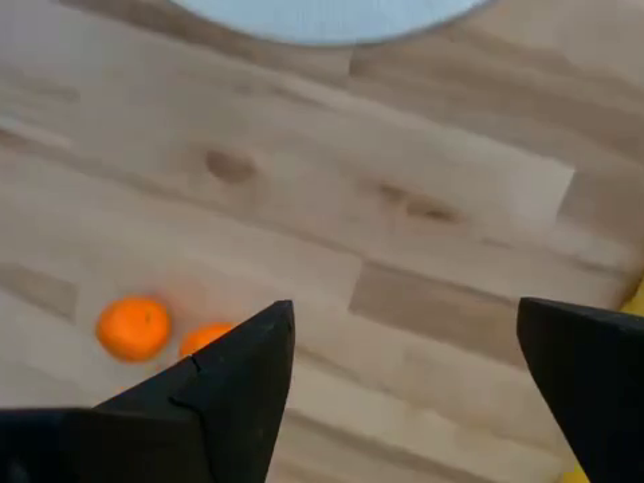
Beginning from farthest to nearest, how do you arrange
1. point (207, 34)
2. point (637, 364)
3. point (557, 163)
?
point (207, 34) → point (557, 163) → point (637, 364)

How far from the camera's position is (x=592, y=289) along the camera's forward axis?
253mm

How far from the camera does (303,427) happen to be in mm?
319

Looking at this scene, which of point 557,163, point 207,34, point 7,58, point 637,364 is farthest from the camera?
point 7,58

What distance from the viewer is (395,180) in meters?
0.263

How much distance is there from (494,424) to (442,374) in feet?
0.171

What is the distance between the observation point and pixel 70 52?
0.952 ft

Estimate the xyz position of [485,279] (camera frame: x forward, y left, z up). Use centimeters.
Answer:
(26.6, -10.3, -2.4)

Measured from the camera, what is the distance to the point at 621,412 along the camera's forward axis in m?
0.065

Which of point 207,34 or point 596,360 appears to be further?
point 207,34

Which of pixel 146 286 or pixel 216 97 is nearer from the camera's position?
pixel 216 97

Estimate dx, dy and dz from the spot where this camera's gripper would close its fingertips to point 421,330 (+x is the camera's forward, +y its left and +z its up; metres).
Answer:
(0.175, -0.044, -0.040)

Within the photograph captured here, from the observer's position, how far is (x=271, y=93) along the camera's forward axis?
268mm

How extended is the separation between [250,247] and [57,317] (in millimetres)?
165

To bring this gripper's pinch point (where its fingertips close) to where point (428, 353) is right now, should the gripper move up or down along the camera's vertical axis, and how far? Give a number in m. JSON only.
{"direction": "down", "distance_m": 0.056}

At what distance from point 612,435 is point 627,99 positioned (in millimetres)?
228

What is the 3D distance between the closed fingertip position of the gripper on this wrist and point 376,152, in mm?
171

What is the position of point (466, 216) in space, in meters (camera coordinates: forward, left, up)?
(0.259, -0.089, 0.015)

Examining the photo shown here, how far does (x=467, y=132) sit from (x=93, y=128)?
0.239m

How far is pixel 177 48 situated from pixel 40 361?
0.259 meters

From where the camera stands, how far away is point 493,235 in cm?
25.8

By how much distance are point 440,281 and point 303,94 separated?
0.143 metres

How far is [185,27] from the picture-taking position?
270 mm

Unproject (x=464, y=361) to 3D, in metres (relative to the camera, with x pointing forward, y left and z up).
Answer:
(0.281, -0.096, -0.080)

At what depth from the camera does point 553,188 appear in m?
0.244

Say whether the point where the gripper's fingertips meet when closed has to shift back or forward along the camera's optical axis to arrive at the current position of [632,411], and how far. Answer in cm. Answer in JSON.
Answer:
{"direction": "back", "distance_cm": 4.4}

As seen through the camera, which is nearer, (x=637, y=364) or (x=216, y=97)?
(x=637, y=364)
